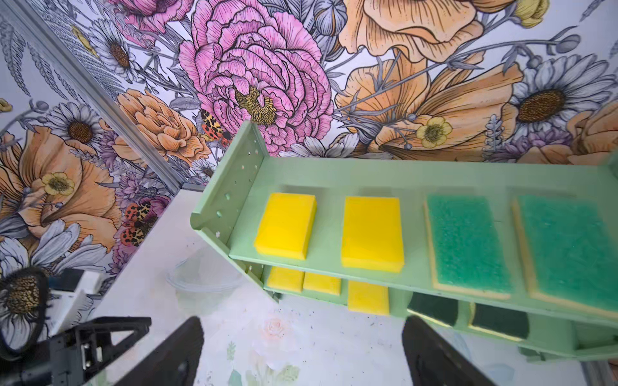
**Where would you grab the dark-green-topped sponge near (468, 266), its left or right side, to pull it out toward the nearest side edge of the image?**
Right.

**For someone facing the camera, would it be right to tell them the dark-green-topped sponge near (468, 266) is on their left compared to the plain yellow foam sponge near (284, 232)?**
Yes.

